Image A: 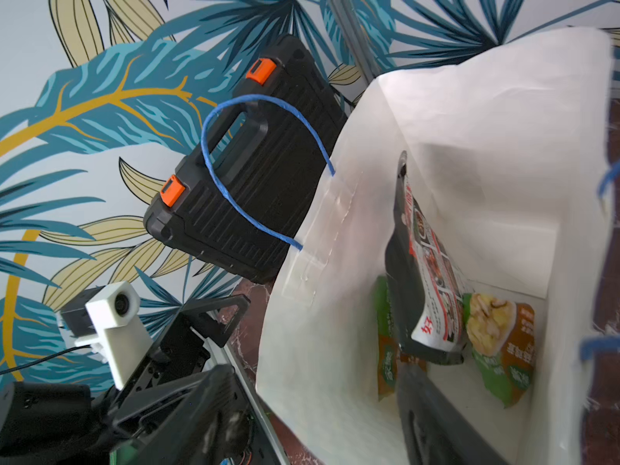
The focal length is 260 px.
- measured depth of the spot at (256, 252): 52.3cm
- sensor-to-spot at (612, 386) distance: 27.2cm
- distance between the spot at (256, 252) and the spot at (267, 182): 13.7cm
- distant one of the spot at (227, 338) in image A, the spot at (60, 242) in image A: The spot at (60, 242) in image A
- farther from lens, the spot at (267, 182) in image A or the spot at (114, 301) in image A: The spot at (267, 182) in image A
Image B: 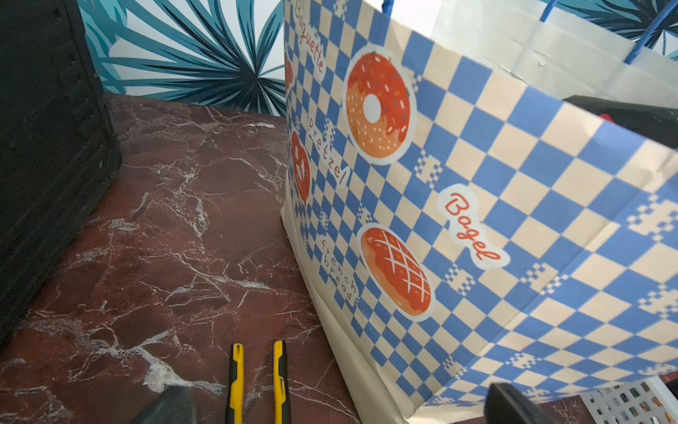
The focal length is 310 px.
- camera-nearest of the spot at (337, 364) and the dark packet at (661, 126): The dark packet at (661, 126)
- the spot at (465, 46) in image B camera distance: 30.5cm
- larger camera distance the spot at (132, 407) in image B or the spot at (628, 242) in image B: The spot at (132, 407) in image B
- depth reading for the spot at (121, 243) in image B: 34.2cm
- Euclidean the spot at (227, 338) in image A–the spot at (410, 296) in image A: 22.6cm
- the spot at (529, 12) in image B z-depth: 25.1cm
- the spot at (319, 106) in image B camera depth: 19.5cm
